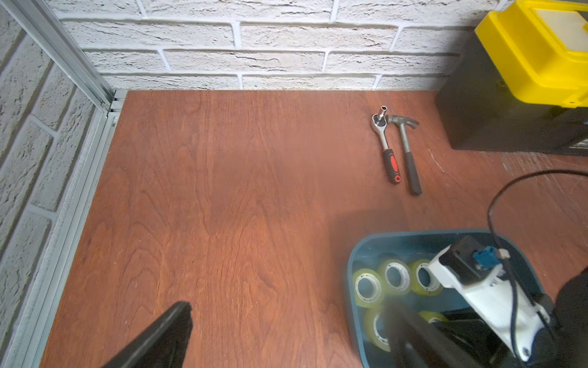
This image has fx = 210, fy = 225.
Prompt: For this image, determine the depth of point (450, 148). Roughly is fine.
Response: Its depth is about 42 cm.

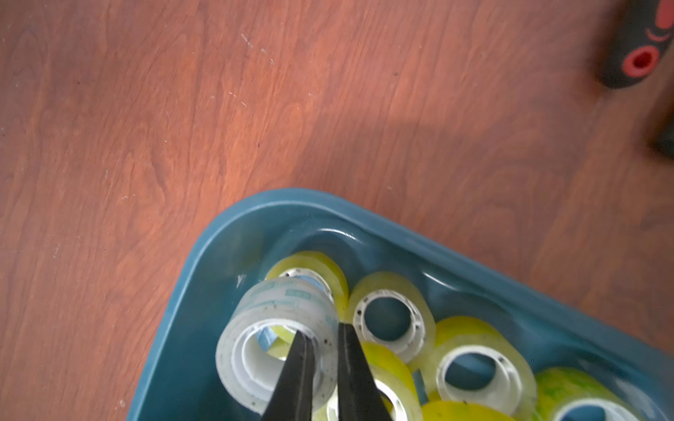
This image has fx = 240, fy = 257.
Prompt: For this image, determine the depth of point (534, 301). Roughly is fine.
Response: Its depth is about 7 cm.

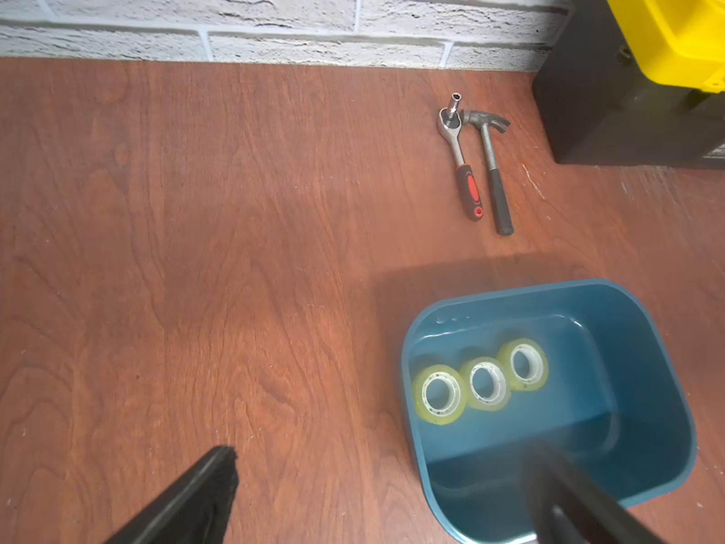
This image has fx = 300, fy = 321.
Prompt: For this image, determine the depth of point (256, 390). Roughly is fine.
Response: Its depth is about 27 cm.

